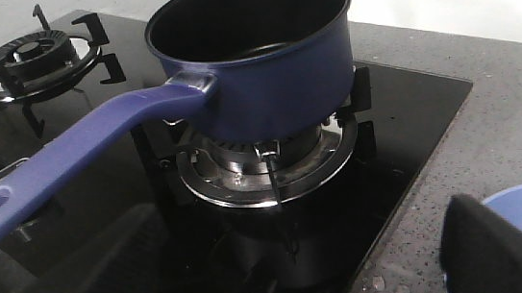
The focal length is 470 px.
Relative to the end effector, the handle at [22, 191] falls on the left.
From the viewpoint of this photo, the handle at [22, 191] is 23.0cm away.
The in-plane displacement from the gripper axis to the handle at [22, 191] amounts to 13.6cm to the left and 4.9cm down.
